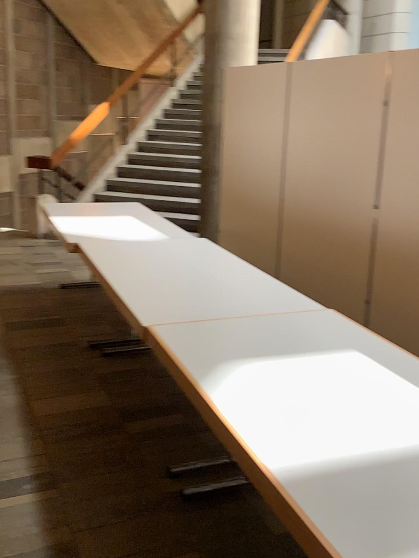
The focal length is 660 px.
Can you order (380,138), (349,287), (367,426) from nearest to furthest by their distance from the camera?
(367,426), (380,138), (349,287)

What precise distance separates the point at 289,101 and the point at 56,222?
190 cm

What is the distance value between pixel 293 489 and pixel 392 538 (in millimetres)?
264

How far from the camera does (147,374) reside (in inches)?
157

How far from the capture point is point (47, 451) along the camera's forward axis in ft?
10.1

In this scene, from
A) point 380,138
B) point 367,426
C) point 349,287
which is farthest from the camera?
point 349,287

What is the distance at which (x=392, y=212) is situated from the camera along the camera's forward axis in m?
3.78

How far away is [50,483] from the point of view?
2847 mm

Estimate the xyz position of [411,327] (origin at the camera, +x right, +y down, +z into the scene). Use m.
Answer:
(1.14, 0.28, 3.70)

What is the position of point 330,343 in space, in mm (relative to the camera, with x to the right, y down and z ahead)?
(455, 242, 2476)

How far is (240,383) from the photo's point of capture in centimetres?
210

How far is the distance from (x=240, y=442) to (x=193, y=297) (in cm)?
133

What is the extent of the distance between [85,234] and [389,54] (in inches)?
85.0

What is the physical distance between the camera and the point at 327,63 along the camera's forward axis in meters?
4.35

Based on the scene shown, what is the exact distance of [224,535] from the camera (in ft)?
8.28

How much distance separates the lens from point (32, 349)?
4.33 meters

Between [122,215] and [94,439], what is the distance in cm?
217

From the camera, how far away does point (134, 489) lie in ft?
9.22

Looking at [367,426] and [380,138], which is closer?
[367,426]

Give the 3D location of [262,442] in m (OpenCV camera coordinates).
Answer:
(0.14, 0.43, 1.74)

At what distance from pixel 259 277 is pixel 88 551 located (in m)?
1.58
